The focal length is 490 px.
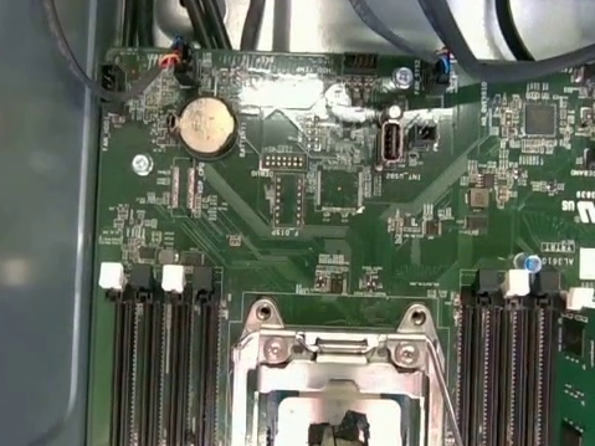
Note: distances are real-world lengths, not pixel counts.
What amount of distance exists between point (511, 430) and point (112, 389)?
145mm

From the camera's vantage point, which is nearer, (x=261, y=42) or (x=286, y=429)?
(x=286, y=429)

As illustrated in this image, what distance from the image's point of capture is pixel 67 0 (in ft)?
0.53

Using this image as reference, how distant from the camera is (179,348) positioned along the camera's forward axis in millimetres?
176

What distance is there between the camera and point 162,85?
0.608 ft

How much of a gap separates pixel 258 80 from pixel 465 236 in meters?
0.10

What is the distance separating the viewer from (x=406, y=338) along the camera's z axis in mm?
174

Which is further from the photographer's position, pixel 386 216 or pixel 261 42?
pixel 261 42

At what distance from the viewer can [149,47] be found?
187mm

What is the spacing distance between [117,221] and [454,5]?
0.520 feet

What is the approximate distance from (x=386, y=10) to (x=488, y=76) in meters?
0.06

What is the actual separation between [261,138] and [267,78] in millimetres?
23

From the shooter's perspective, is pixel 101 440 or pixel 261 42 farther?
pixel 261 42

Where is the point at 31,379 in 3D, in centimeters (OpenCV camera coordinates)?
(-7.9, 4.7, 14.5)

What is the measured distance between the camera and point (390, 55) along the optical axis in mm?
186

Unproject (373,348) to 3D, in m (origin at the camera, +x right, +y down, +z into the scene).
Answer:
(0.027, 0.045, 0.175)

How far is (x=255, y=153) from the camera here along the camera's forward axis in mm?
184

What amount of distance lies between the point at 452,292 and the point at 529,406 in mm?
49

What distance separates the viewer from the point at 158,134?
0.604ft

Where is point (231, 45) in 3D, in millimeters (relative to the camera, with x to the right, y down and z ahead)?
(-26, -72, 201)

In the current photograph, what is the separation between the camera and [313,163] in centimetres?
18.3
